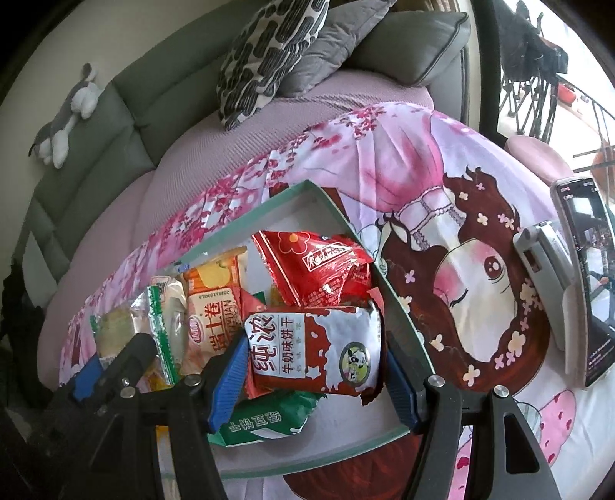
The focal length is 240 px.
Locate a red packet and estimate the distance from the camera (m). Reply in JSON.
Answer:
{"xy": [315, 265], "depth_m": 0.137}

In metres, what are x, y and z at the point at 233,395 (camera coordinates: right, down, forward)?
(-0.033, 0.051, 0.084)

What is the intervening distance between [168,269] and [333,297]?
19.4 cm

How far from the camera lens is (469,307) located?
0.473ft

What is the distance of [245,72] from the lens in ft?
1.155

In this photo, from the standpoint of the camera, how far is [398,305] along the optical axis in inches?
5.57

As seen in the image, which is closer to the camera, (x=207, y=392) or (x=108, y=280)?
(x=207, y=392)

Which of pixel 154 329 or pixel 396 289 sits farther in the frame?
pixel 396 289

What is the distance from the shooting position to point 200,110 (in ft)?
2.138

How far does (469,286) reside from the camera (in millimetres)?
150

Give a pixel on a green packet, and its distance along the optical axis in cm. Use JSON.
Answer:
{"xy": [265, 419], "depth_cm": 11.9}

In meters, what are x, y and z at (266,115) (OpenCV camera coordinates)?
(-0.094, -0.326, 0.409)

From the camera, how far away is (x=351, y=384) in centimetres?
9.5

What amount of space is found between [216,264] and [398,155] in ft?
0.750

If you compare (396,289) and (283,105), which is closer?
(396,289)

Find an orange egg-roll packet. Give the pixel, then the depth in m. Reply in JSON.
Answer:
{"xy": [215, 308], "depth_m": 0.142}

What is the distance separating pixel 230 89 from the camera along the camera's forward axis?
0.388m

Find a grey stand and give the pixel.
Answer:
(546,270)

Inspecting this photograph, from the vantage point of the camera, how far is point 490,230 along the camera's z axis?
16.4 cm

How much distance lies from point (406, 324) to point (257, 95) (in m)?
0.518

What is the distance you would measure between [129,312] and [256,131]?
0.408 meters
